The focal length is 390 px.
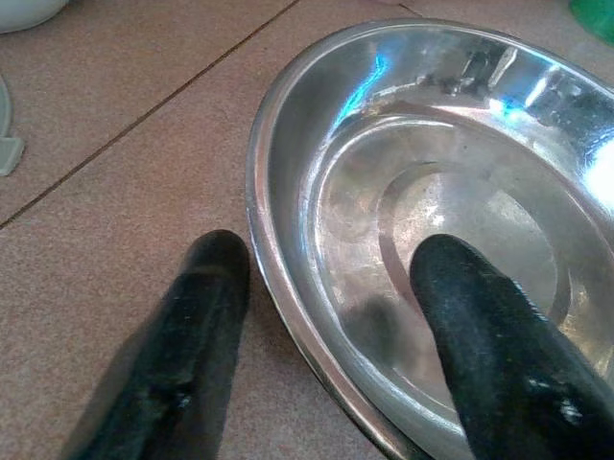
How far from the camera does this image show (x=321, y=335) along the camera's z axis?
0.076 meters

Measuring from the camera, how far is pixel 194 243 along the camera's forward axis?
0.097 metres

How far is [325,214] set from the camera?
0.131 meters

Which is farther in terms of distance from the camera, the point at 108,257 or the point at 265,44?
the point at 265,44

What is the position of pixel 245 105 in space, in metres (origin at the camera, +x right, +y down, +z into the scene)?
(-0.025, -0.050, 0.151)

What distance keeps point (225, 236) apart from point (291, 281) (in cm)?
2.5

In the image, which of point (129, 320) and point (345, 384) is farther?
point (129, 320)

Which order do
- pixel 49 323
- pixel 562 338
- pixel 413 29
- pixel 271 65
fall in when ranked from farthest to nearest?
1. pixel 271 65
2. pixel 413 29
3. pixel 49 323
4. pixel 562 338

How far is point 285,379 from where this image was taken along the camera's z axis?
0.102 metres

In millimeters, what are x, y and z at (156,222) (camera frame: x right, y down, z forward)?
(-47, -3, 119)

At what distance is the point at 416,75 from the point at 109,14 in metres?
0.131

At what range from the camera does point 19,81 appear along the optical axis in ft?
0.440

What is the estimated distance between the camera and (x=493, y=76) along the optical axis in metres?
0.160

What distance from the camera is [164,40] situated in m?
0.160

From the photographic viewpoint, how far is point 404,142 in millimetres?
155

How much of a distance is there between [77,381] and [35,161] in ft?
0.237

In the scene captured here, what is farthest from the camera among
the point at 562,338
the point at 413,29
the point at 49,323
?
the point at 413,29

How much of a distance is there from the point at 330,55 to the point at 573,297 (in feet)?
0.416

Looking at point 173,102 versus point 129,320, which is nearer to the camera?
point 129,320

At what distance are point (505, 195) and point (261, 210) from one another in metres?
0.117

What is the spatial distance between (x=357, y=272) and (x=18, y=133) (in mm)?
120

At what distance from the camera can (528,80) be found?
0.524 feet

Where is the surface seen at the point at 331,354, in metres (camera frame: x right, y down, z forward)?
(0.005, 0.024, 0.074)
